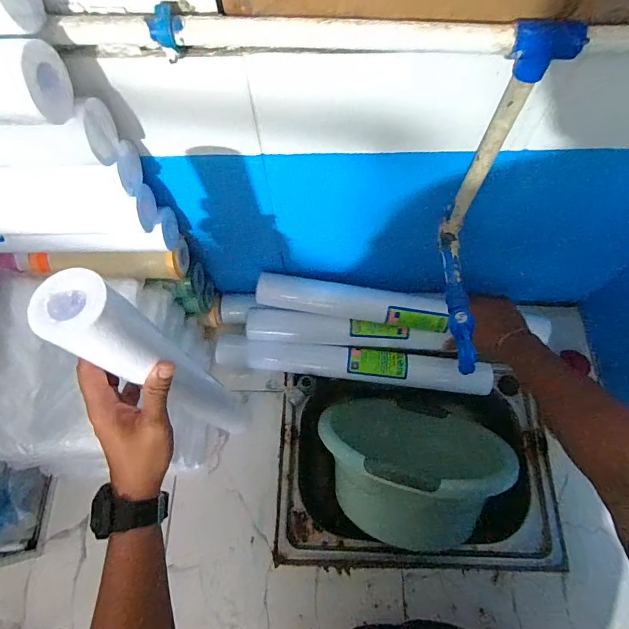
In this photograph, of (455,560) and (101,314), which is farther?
(455,560)

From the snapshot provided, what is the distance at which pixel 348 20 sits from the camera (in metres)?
0.327

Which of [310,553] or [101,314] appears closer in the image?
[101,314]

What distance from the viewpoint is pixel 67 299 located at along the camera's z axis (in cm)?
31.1

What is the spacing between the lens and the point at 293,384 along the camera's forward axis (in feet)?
2.583

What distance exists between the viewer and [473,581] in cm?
65.6

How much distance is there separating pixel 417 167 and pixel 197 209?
11.90 inches

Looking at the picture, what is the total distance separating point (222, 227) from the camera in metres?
0.610

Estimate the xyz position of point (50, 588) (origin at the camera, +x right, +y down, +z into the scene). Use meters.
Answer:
(-0.433, 0.450, 0.664)

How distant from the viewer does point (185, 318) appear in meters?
0.729

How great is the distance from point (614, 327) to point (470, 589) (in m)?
0.500

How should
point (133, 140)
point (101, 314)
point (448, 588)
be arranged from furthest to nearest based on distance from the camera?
point (448, 588) → point (133, 140) → point (101, 314)

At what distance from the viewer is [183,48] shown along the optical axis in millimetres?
357

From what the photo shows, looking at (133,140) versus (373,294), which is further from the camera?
(373,294)

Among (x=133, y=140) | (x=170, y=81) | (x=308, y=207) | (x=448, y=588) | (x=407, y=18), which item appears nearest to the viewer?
(x=407, y=18)

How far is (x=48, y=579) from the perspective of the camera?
2.190ft

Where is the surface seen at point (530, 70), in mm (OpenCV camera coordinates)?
(187, -210, 349)

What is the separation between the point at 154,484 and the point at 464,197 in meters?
0.472

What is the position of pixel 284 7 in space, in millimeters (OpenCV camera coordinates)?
(-25, -249, 328)

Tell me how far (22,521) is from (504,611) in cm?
79.1

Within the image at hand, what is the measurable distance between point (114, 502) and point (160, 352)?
14.5 cm

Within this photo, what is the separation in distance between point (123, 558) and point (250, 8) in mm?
490

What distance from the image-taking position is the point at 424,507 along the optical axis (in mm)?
698
